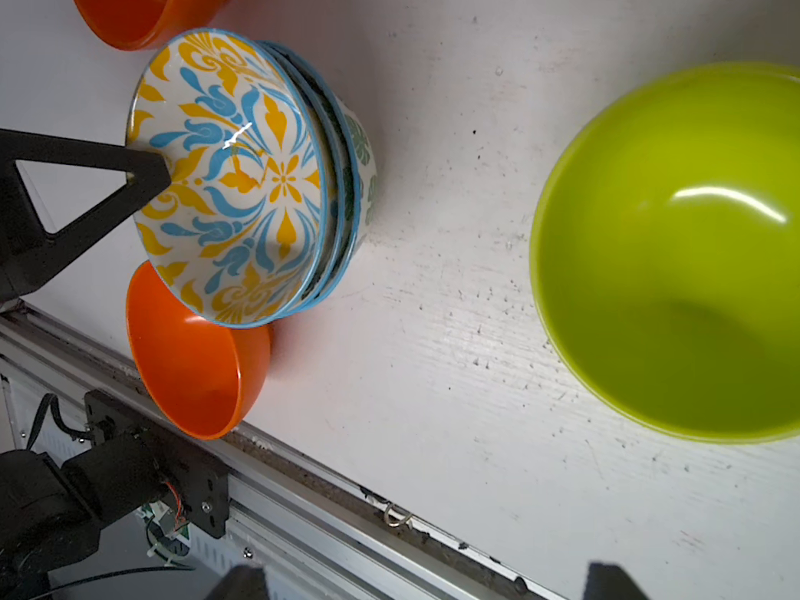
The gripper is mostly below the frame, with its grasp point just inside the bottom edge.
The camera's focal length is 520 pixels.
Input: Tell me how much farther the gripper must advance to line up with the orange bowl at (199, 363). (in centimetres) Format: JSON
Output: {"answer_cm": 23.7}
Input: left or right of the gripper, the lime green bowl at (736, 248)? Format: JSON
Output: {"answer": "right"}
Input: Compute the x-y correction (end-effector frame, no approach) needed to point the gripper at the yellow-floral bowl at (240, 225). (in centimetres) Format: JSON Count right and up as positive.
Output: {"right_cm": -9.7, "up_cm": 0.0}
Input: can u tell if the orange bowl at (199, 363) is left or right of gripper
Format: JSON
Output: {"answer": "left"}
Input: Give me the range from the camera to the yellow-floral bowl at (240, 225). (in centimetres) Format: JSON
Output: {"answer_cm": 26.8}
